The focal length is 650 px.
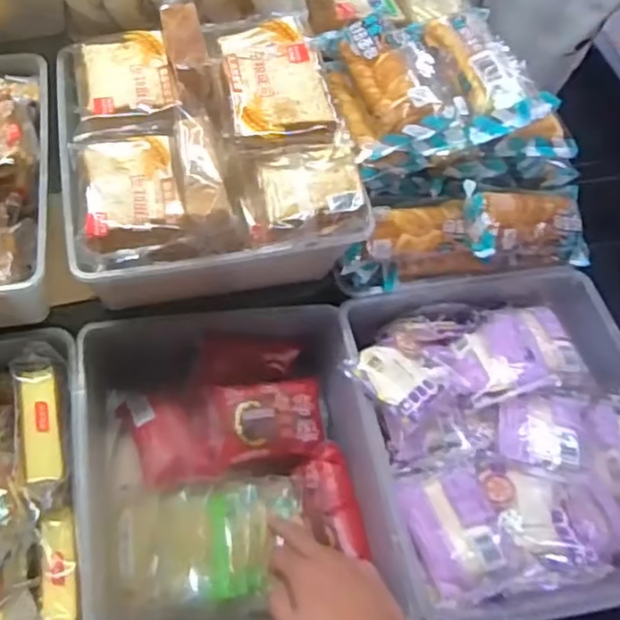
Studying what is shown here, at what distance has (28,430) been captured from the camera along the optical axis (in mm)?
677

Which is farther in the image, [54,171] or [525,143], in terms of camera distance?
[525,143]

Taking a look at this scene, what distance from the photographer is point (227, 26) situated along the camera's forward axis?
707 mm

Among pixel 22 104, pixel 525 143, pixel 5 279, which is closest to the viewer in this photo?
pixel 5 279

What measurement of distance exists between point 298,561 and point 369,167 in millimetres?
388

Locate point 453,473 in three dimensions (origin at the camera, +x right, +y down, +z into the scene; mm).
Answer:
(134, 150, 784)

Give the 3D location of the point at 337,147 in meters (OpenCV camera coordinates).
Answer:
(0.027, -0.166, 0.659)

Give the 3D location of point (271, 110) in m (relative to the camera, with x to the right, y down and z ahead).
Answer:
(-0.036, -0.195, 0.617)

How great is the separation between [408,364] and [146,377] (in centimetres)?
38.4

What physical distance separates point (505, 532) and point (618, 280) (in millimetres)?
1630

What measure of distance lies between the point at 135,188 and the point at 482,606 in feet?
1.67

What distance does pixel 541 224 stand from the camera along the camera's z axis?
81.6 centimetres

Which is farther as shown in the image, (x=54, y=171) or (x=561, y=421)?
(x=561, y=421)

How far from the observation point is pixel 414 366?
78.2 cm

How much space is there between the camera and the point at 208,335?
2.652 ft

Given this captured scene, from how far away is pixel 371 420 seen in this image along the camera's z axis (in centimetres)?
76.1

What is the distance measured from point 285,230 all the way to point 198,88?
6.74 inches

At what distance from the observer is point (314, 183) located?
0.64 meters

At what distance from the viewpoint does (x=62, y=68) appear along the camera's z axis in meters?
0.67

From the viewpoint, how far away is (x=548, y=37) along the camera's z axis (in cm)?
110.1

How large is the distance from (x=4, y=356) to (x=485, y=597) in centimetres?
53.8

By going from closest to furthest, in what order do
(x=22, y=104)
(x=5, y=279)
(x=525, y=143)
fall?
1. (x=5, y=279)
2. (x=22, y=104)
3. (x=525, y=143)
